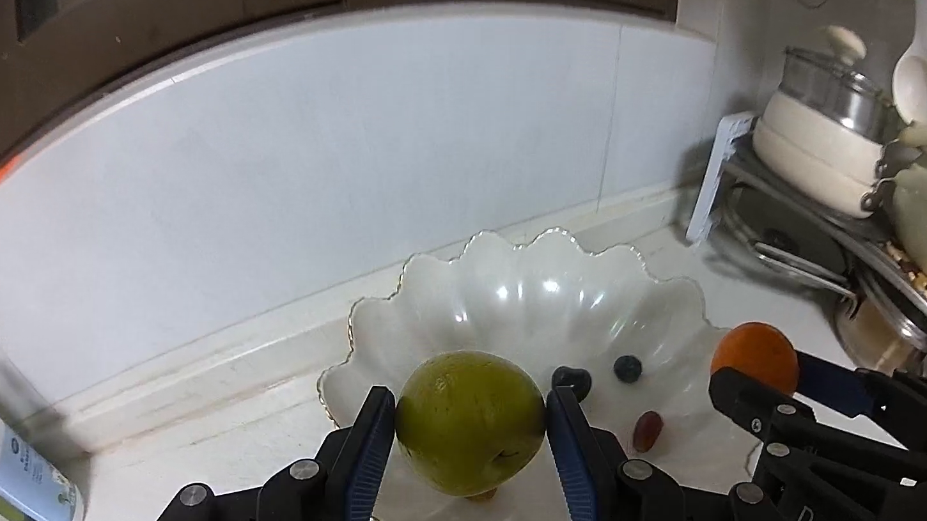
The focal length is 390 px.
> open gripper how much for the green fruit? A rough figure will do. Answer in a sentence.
A grasp on the green fruit requires a jaw opening of about 4 cm.
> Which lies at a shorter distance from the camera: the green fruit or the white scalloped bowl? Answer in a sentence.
Between the white scalloped bowl and the green fruit, the nearer to the camera turns out to be the green fruit.
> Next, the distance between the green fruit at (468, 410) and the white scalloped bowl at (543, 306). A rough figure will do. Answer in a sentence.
The vector from the green fruit at (468, 410) to the white scalloped bowl at (543, 306) has a length of 23 cm.
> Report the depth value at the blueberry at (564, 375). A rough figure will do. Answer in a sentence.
In this image, the depth of the blueberry at (564, 375) is roughly 27 cm.
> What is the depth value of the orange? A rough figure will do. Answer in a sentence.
The orange appears at a camera distance of 13 cm.
